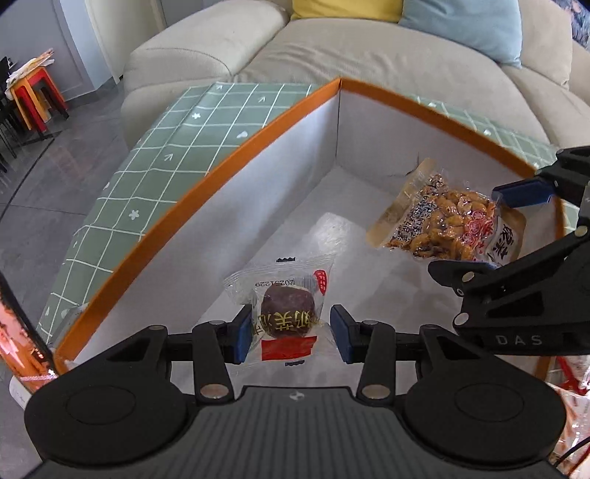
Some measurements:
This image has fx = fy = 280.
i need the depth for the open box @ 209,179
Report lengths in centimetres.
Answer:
Estimated at 14.9 cm.
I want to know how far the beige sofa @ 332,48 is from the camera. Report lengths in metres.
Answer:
0.490 m or so.
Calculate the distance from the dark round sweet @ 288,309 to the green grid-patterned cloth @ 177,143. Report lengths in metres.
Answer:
0.330 m
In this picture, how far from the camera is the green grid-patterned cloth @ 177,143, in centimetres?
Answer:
Somewhere near 34.9 cm.
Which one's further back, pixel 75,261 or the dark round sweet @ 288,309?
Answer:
Pixel 75,261, I'd say.
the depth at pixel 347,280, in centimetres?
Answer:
About 23.4 cm.
